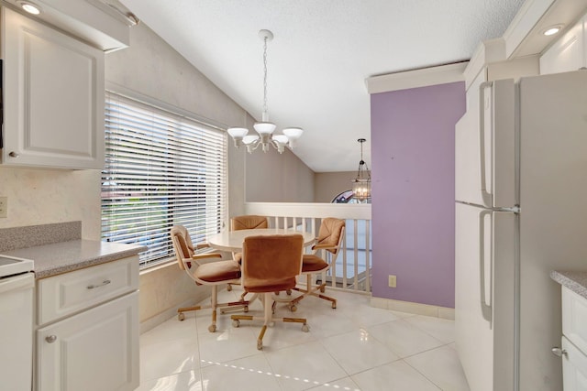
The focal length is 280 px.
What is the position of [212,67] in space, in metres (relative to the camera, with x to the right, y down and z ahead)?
(-0.87, -1.38, 2.98)

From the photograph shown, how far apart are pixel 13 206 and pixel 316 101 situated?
9.74 feet

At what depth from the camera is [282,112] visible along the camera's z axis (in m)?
3.89

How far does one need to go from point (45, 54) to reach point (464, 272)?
8.57 feet

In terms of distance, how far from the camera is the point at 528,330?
117 cm

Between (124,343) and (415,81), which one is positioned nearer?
(124,343)

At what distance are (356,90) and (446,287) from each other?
7.47 ft

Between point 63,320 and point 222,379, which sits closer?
point 63,320

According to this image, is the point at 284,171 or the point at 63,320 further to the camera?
the point at 284,171

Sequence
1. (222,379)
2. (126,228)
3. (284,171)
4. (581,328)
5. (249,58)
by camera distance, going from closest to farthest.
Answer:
1. (581,328)
2. (222,379)
3. (126,228)
4. (249,58)
5. (284,171)

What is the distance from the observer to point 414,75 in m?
2.70

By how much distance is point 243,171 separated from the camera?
3.87 metres

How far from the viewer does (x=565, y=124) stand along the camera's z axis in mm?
1136

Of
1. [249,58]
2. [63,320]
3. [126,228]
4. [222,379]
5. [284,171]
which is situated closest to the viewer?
[63,320]

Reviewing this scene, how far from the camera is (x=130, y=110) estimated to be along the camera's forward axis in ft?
7.76

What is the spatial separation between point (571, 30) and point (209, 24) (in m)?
2.47

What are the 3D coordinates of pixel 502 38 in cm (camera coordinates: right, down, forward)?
(151, -114, 201)

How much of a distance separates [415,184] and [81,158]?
268cm

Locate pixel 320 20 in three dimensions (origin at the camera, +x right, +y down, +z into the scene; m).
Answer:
(0.21, -1.39, 2.20)

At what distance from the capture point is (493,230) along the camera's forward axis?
121 centimetres

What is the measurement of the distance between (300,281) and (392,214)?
5.04ft

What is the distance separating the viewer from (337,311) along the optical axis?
2.77 metres

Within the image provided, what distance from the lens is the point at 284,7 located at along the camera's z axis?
2115 millimetres
